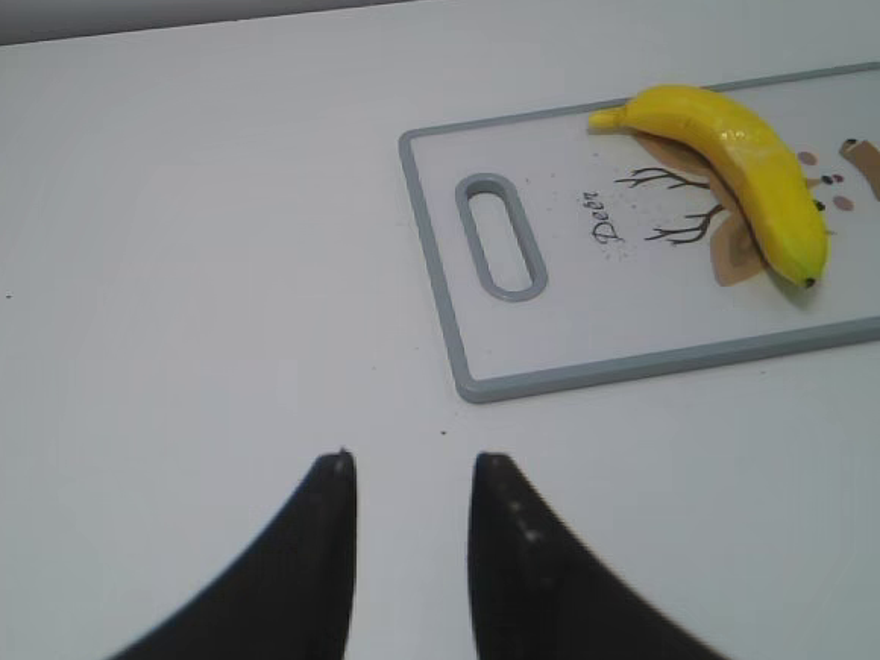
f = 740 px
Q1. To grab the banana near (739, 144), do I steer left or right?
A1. Right

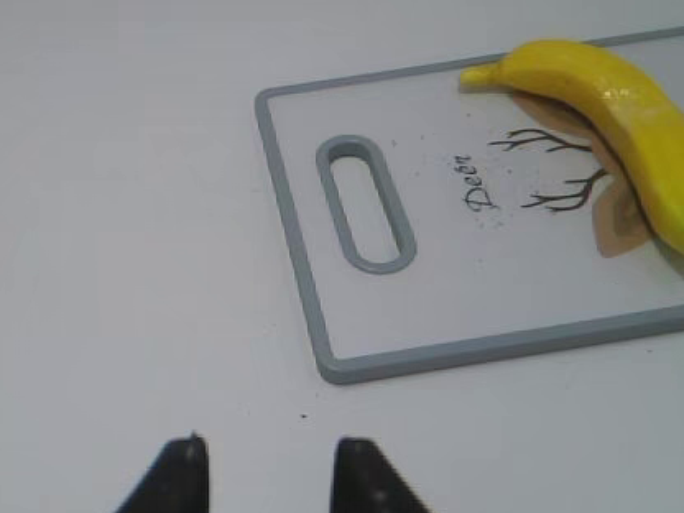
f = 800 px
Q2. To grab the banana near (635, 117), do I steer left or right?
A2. Right

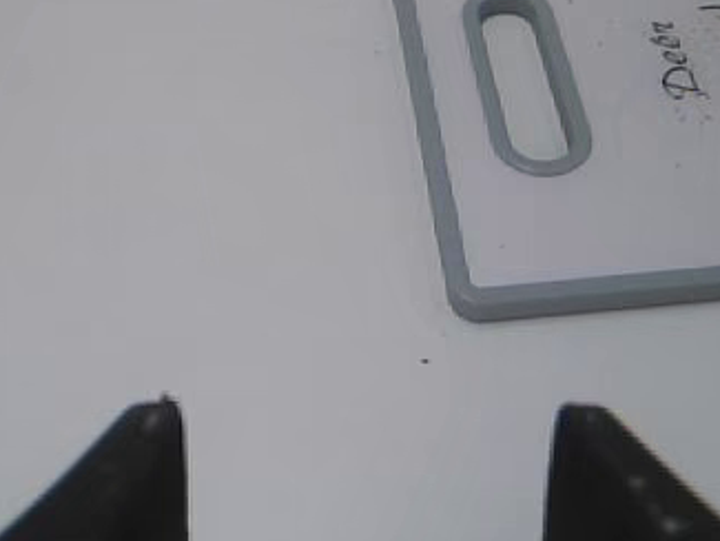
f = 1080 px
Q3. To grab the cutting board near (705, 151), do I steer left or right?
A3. Right

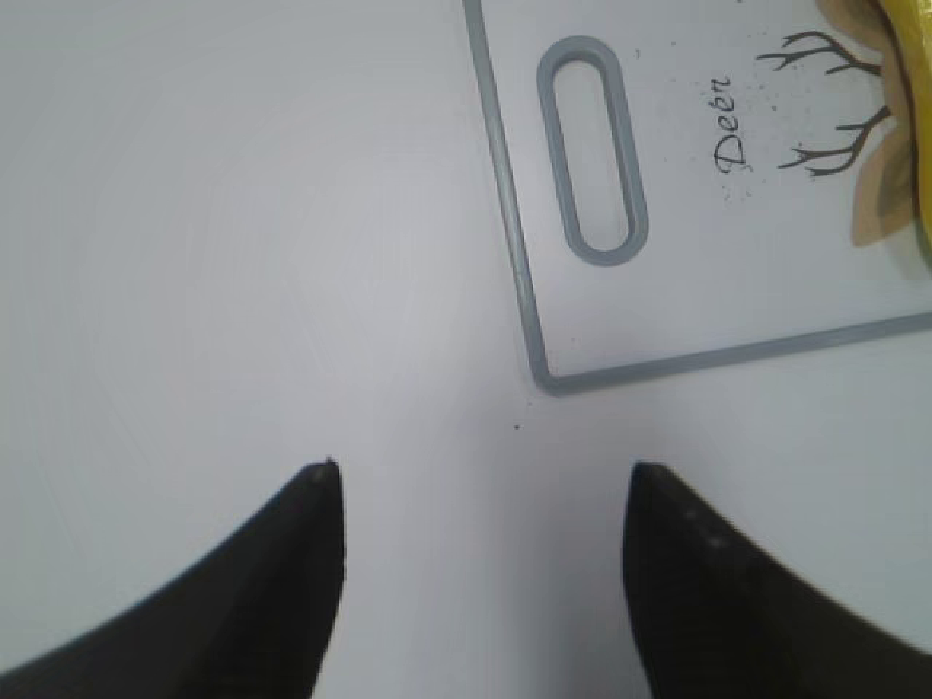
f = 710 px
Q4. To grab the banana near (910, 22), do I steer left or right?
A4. Right

